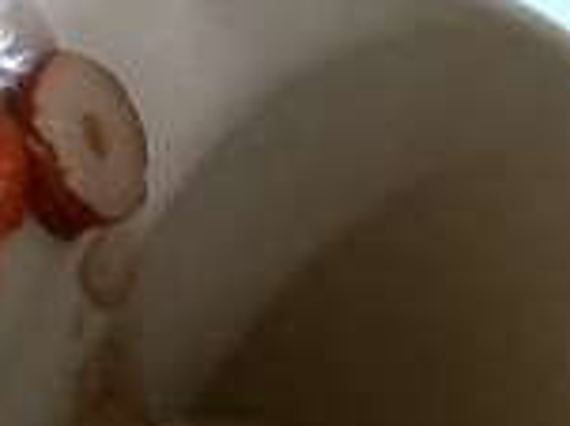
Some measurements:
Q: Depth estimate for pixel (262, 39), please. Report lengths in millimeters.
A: 91 millimeters
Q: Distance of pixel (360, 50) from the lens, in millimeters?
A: 91 millimeters
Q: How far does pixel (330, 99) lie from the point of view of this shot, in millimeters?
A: 95 millimeters
